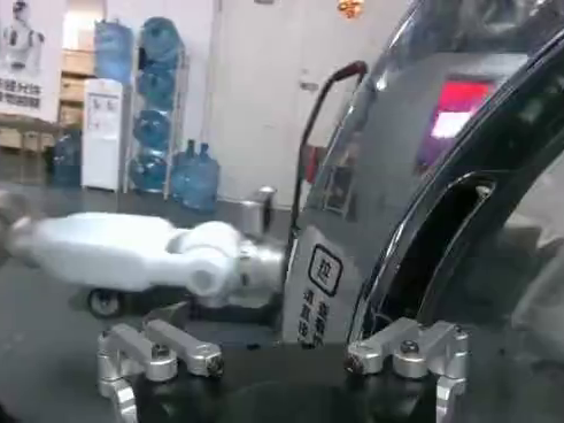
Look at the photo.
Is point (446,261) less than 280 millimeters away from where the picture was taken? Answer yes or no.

yes

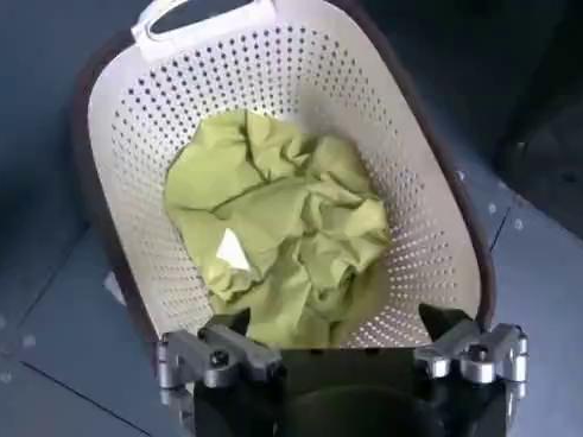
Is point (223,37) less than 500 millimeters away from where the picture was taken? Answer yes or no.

yes

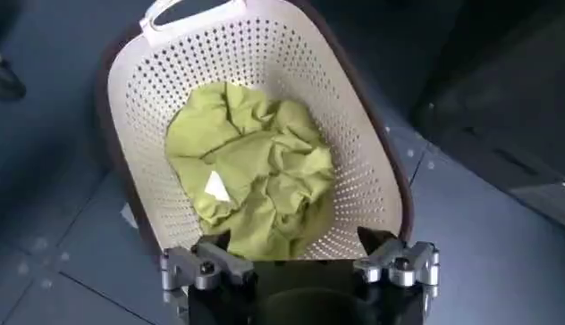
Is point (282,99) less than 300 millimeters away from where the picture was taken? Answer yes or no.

no

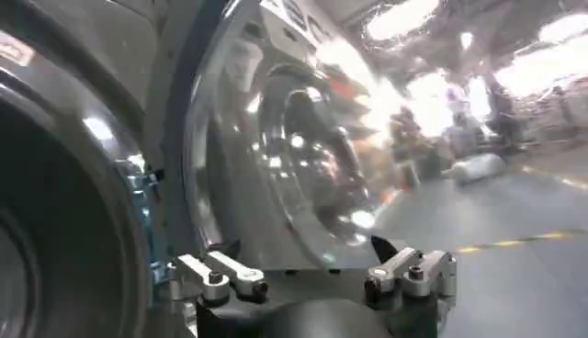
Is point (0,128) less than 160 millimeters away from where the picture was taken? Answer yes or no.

no

